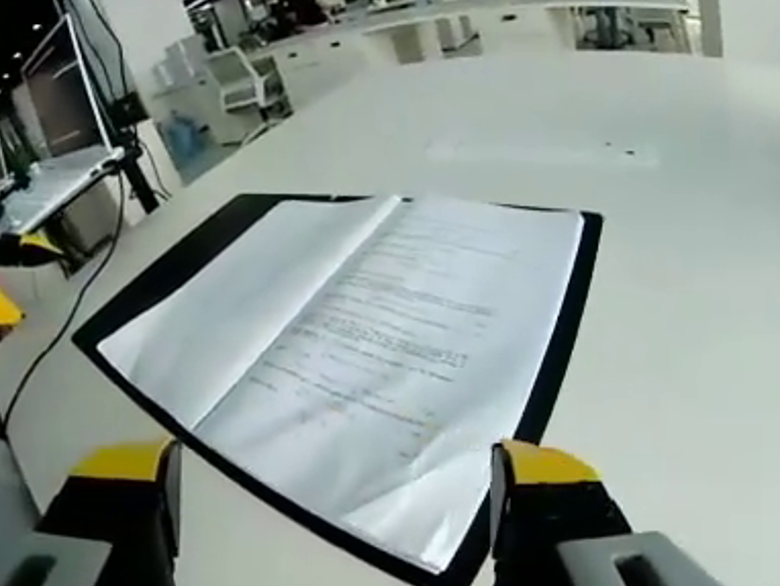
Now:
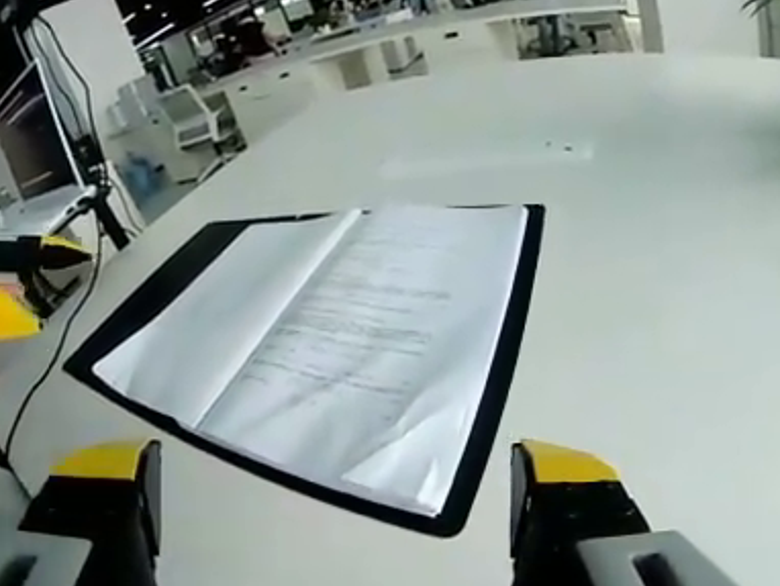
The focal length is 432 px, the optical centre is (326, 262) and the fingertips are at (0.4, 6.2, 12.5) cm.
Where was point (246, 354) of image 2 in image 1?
[257, 352]
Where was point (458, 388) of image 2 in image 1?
[487, 427]
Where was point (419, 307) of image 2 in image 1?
[456, 322]
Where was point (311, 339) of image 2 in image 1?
[329, 346]
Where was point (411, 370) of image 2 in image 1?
[438, 398]
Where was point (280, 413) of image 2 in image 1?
[287, 429]
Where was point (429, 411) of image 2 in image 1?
[451, 451]
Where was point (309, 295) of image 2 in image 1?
[332, 292]
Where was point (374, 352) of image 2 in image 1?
[399, 370]
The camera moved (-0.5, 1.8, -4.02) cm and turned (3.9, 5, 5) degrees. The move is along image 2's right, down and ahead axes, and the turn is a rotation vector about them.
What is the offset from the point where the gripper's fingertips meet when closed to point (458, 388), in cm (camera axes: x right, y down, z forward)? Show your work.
In image 1: (487, 427)
Lens distortion: too large to triangulate
Depth by eye ~ 24.2 cm
Right of the camera ~ 7.8 cm
Down from the camera ~ 7.5 cm
Offset = (right, down, depth) - fingertips = (7.8, 7.5, 24.2) - (0.4, 6.2, 12.5) = (7.4, 1.3, 11.7) cm
Would closing now pinch that exact spot? no
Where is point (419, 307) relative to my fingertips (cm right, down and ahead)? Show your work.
In image 1: (456, 322)
Lens distortion: small
With the camera's turn undone = (456, 322) rotated by (-3.9, -5, -5) degrees = (423, 341)
Shift in y = 341 - 307 = 34 px
Pixels from centre = 341 - 262 = 79 px
Depth = (focal length * move down - pixels from centre * move ahead) / shift = (432 * 1.8 - 79 * (-4.02)) / 34 = (777.6 - (-317.58)) / 34 = 1095.18 / 34 = 32.2 cm
Right of the camera = (x - centre x) * depth / focal length = (419 - 326) * 32.2 / 432 = 6.9 cm
Down from the camera = (y - centre y) * depth / focal length = (307 - 262) * 32.2 / 432 = 3.4 cm
Offset = (right, down, depth) - fingertips = (6.9, 3.4, 32.2) - (0.4, 6.2, 12.5) = (6.5, -2.8, 19.7) cm
Would closing now pinch that exact spot? no
